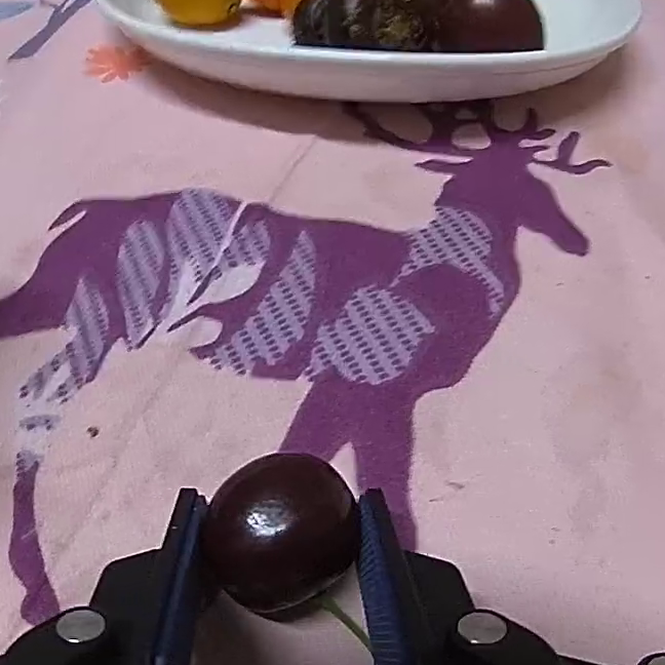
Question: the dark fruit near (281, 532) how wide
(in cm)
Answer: 2.9

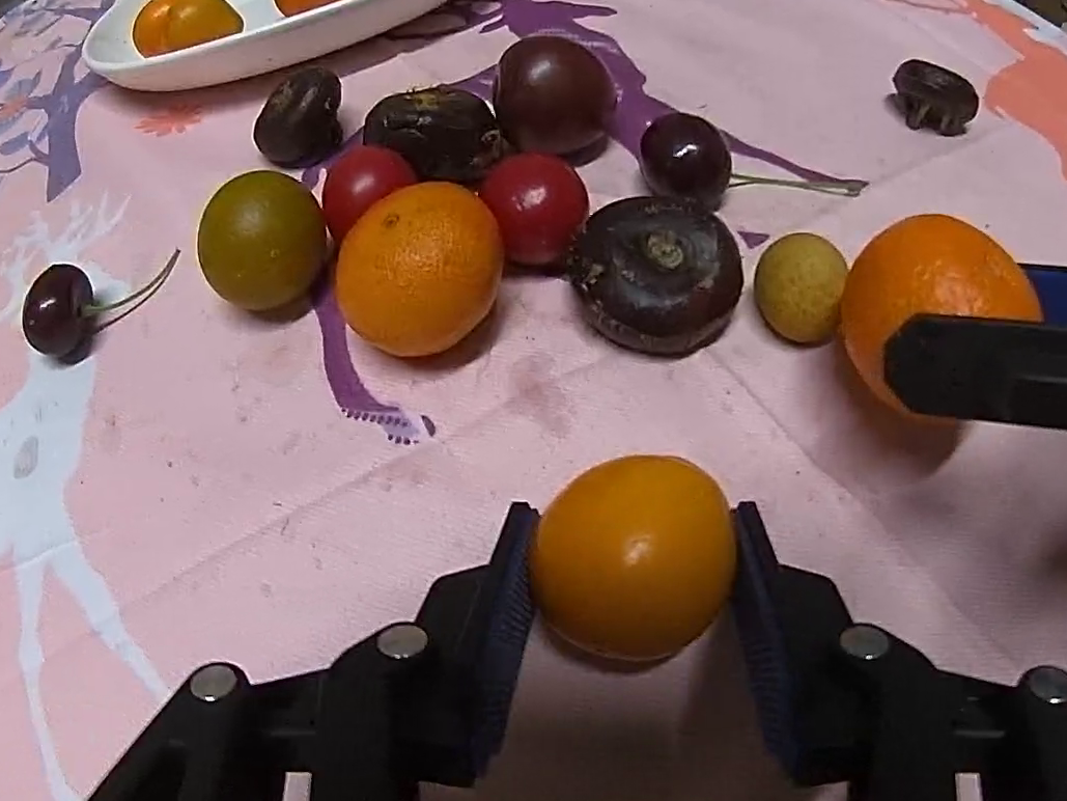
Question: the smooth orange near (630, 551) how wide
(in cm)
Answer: 3.4

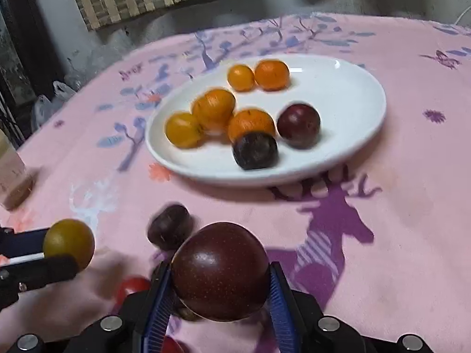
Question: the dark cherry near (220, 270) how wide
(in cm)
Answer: 3.7

